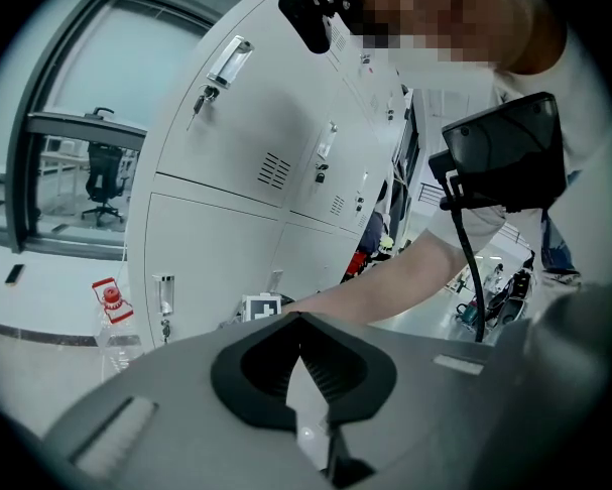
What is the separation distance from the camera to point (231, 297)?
0.347m

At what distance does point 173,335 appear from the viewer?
0.850ft

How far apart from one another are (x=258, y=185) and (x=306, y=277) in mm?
381

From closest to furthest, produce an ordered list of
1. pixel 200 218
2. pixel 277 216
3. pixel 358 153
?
1. pixel 200 218
2. pixel 277 216
3. pixel 358 153

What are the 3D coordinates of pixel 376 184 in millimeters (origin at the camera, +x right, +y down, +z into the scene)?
(348, -298, 682)

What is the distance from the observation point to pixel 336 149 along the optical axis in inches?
15.29

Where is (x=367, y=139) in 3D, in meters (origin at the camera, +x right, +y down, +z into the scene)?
(0.231, -0.389, 0.476)

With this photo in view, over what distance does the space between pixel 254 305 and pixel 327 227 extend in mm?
355

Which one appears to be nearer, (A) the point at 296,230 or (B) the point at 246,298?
(B) the point at 246,298

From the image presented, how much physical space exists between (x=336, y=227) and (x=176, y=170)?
502 millimetres

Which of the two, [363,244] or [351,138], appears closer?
[351,138]

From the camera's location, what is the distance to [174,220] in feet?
0.644

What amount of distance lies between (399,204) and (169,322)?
1.727m

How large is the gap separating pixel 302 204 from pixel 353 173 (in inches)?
10.01

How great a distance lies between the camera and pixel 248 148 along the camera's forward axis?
0.232 meters

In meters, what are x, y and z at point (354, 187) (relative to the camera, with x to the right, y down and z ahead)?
(0.183, -0.218, 0.540)

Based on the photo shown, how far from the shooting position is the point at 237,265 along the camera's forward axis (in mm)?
323

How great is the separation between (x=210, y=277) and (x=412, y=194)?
5.561 m

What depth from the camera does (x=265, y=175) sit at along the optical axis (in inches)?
11.05

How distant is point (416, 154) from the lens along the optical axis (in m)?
3.787

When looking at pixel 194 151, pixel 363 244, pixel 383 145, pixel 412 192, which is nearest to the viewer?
pixel 194 151

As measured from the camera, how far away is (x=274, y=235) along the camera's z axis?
1.199 feet

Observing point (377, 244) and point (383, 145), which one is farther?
point (377, 244)
